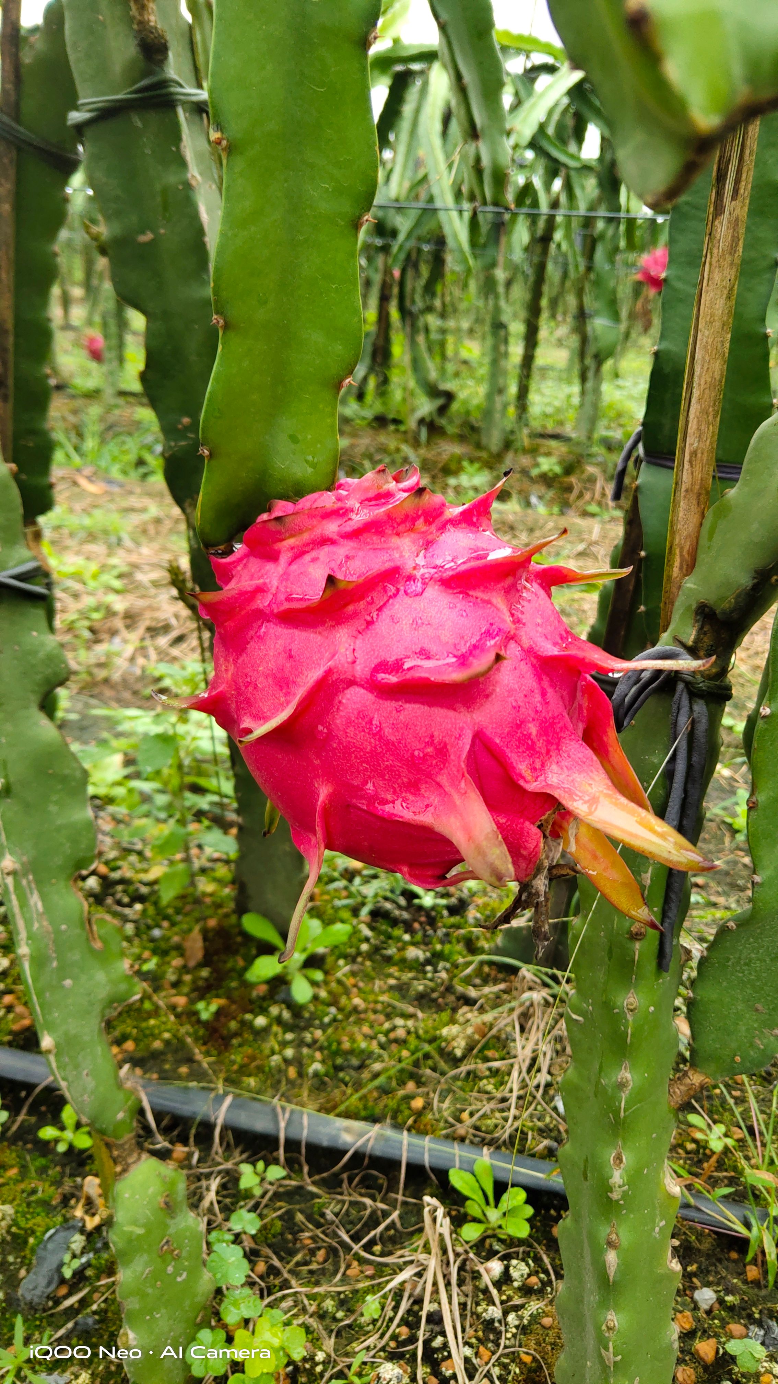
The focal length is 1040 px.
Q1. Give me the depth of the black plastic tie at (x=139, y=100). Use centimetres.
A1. 48.3 centimetres.

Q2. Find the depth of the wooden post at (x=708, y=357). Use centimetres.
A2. 39.0 centimetres.

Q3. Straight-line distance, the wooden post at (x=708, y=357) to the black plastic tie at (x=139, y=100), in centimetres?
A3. 29.3 centimetres.

